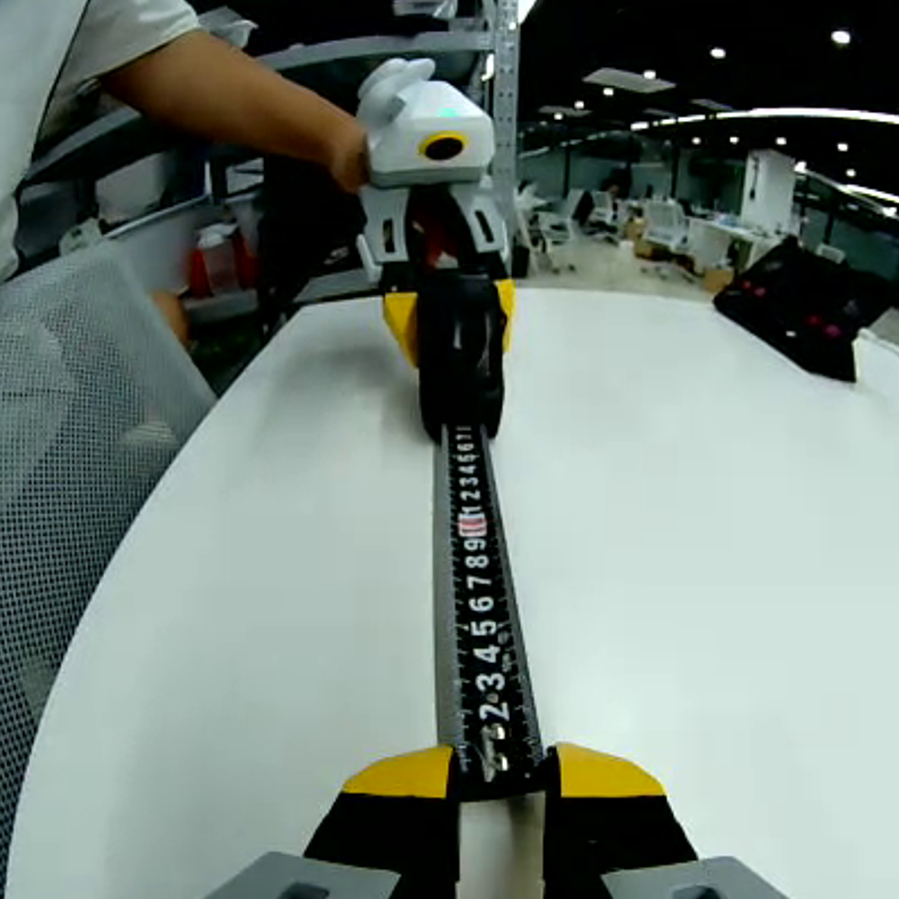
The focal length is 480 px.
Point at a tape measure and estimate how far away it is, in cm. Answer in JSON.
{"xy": [485, 692], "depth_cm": 12.9}
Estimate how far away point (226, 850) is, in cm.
9.3
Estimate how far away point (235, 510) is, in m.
0.207
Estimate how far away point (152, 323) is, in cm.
25.6
